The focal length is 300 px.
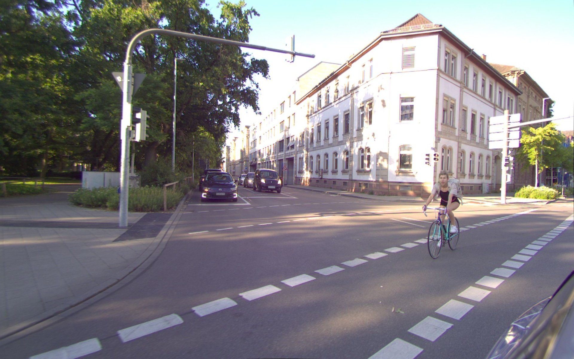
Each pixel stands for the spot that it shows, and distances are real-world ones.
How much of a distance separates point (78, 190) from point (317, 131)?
29016 mm

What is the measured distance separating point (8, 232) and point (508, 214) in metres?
16.8

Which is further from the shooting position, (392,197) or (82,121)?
(392,197)

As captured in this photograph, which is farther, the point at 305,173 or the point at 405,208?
the point at 305,173

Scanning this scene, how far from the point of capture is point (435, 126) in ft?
72.3

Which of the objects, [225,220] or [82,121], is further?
[82,121]

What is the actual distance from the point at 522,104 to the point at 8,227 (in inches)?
2005

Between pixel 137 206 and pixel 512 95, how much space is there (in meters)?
42.4

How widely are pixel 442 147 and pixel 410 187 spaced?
389 centimetres

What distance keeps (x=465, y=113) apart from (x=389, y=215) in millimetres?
20799

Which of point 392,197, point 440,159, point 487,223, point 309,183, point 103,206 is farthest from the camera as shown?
point 309,183

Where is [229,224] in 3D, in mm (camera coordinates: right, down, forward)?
(-1501, 1322, 8359)

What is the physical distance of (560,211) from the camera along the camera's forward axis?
48.2ft

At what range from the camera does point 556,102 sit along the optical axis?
5039cm

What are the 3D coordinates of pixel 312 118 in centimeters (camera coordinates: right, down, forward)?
(388, -744, 3963)

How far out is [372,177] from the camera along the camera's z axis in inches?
973

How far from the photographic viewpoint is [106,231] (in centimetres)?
715

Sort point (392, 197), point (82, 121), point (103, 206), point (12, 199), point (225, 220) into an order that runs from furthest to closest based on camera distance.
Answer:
1. point (392, 197)
2. point (12, 199)
3. point (82, 121)
4. point (103, 206)
5. point (225, 220)

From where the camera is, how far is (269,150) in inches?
2593

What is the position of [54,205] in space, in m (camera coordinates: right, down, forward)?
(-8.94, 1.09, 11.59)

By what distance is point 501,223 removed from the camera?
391 inches

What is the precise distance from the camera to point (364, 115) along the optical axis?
1019 inches

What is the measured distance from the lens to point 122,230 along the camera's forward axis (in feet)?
23.6
